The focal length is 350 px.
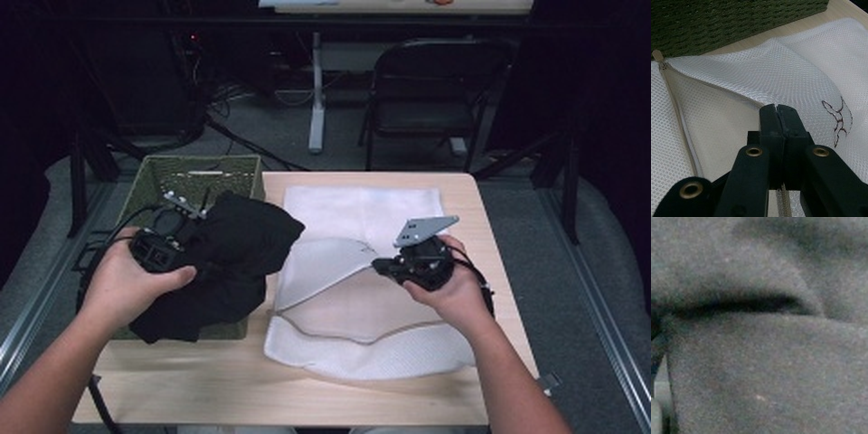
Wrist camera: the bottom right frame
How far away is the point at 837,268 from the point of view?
65 millimetres

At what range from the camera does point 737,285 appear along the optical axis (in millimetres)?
63

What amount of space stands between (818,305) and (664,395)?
0.133 ft

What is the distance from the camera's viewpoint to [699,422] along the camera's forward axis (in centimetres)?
6.8

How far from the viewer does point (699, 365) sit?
0.070 m

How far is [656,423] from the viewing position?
2.61 inches

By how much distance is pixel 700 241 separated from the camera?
0.064m

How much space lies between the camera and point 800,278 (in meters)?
0.065

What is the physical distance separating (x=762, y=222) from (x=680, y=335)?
0.094 feet

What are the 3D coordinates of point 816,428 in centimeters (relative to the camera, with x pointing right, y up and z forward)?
(1.1, -2.0, 6.5)

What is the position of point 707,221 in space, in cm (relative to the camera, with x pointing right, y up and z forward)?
(-1.0, 1.9, 6.3)

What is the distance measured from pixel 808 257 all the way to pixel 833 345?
0.017m

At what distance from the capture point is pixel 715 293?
0.214 feet

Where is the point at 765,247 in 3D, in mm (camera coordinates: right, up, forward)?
(1, 14, 64)

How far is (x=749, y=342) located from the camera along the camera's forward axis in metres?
0.066

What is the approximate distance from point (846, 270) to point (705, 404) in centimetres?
3.7
